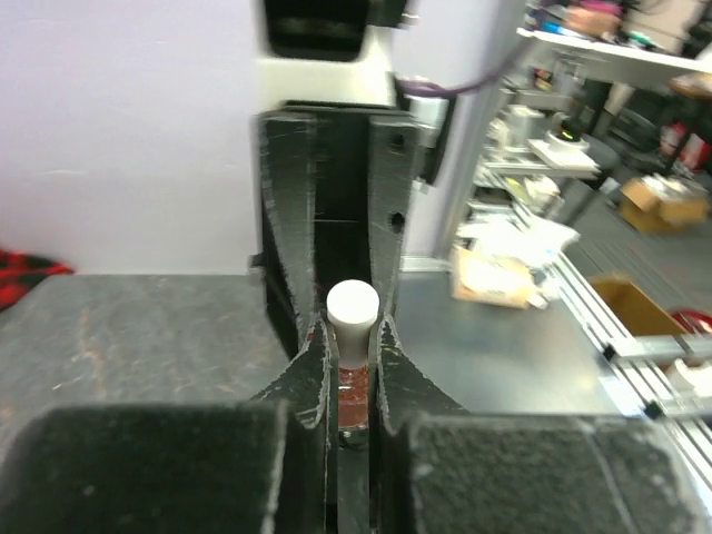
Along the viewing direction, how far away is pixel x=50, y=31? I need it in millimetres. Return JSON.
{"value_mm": 559}

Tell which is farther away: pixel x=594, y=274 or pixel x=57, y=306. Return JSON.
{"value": "pixel x=594, y=274"}

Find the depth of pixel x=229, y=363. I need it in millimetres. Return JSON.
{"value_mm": 630}

